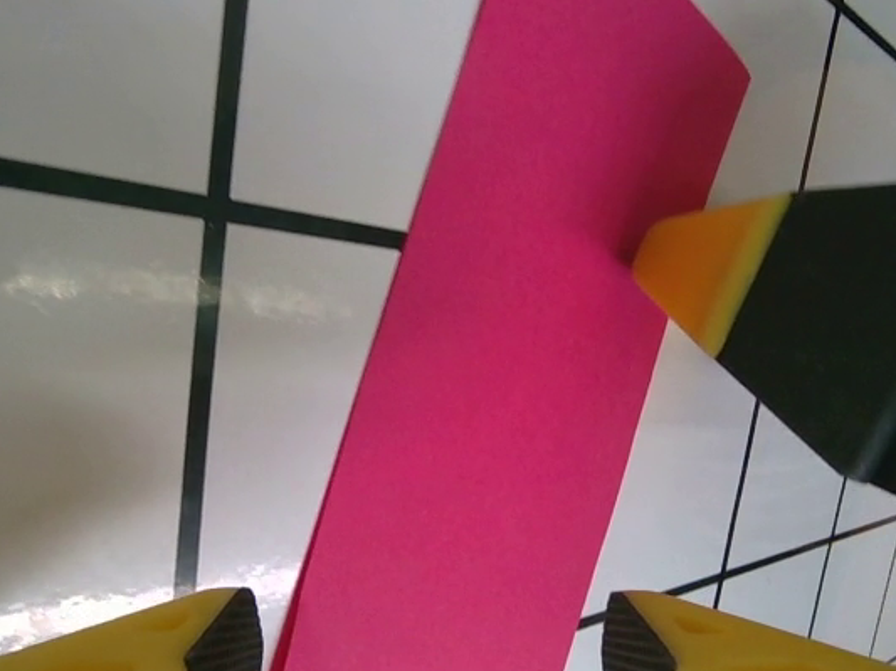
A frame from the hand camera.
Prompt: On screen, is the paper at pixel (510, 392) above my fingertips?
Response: Yes

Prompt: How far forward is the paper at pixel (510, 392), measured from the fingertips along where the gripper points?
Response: 7.1 centimetres

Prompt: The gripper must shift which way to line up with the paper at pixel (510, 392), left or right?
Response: Right

